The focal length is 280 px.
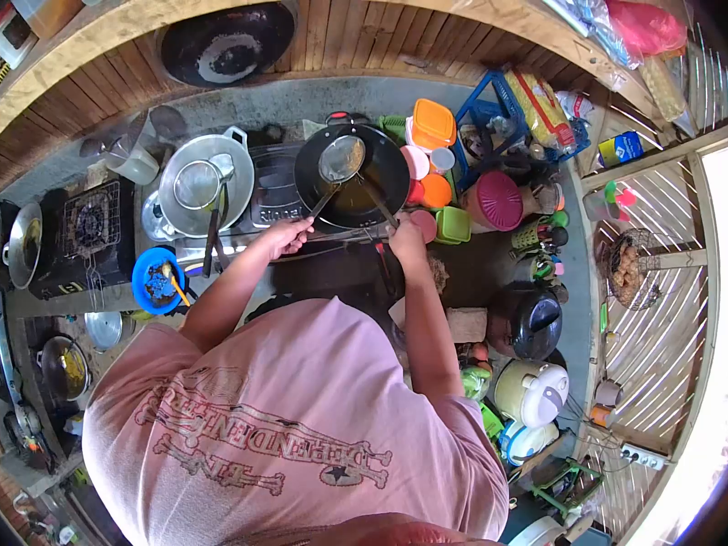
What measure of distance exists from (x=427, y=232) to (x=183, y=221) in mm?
776

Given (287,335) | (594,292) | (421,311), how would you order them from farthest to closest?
(594,292), (421,311), (287,335)

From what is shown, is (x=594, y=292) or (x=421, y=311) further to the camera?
(x=594, y=292)

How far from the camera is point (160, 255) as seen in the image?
2.543ft

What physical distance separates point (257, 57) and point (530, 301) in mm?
1044

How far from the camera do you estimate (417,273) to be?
566mm

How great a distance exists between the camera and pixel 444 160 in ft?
2.925

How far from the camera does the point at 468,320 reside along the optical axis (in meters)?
0.964

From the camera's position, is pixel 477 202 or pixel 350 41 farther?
pixel 477 202

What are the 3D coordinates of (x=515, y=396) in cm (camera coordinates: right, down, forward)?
(58.6, 47.4, 88.2)

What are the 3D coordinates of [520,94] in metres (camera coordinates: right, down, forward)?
(0.466, -0.508, 0.595)

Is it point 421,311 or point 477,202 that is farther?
point 477,202

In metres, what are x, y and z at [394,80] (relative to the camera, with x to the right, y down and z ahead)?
(0.107, -0.611, 0.732)

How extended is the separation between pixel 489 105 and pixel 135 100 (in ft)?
4.044

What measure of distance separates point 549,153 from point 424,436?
1100mm

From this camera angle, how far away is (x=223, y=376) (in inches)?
9.14

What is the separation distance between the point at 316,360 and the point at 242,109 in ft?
2.740

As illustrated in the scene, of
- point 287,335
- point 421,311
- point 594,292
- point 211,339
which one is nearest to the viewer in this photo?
point 287,335

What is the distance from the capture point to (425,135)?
0.857 m

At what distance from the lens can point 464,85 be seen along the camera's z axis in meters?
0.767

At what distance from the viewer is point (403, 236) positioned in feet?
2.032

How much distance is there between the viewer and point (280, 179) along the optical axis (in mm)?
934

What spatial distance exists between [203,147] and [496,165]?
1053 mm
